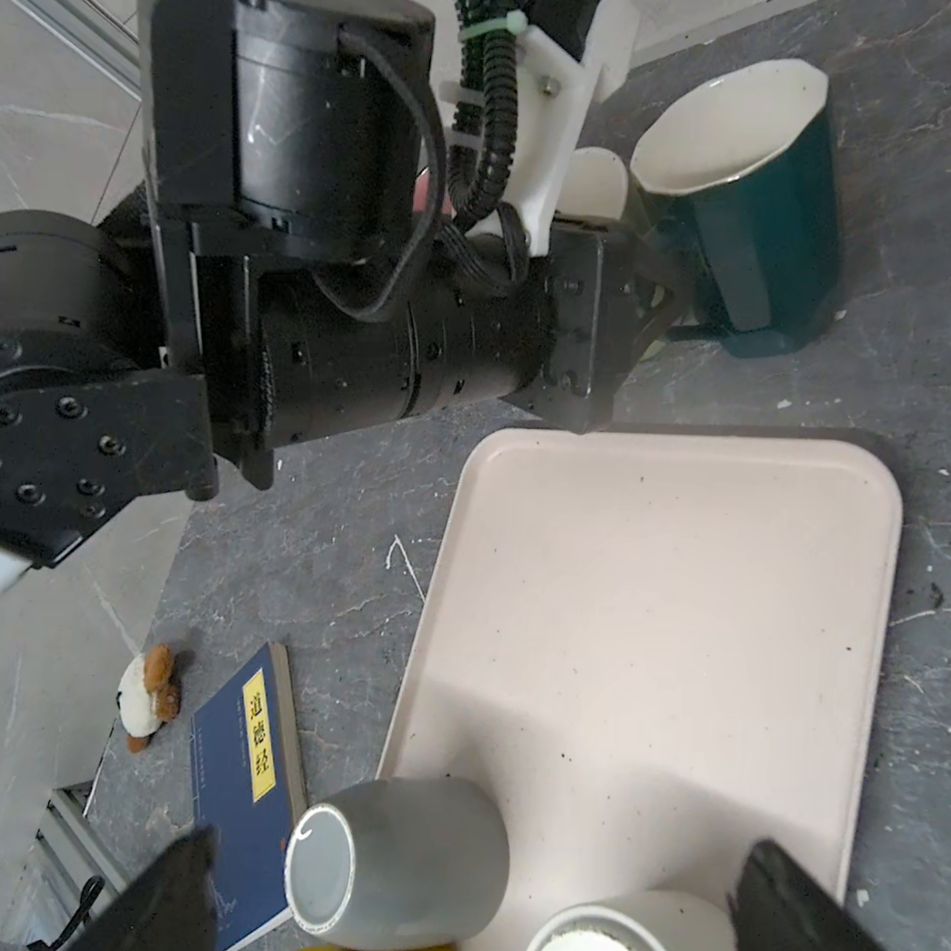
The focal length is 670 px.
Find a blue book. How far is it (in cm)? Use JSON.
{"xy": [247, 769], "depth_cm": 52.2}
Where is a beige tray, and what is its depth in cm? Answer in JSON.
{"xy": [647, 653], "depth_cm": 36.1}
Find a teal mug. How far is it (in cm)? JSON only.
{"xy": [719, 225], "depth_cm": 28.8}
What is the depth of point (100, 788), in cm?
67.8
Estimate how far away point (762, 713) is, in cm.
31.6
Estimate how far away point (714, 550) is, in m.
0.356
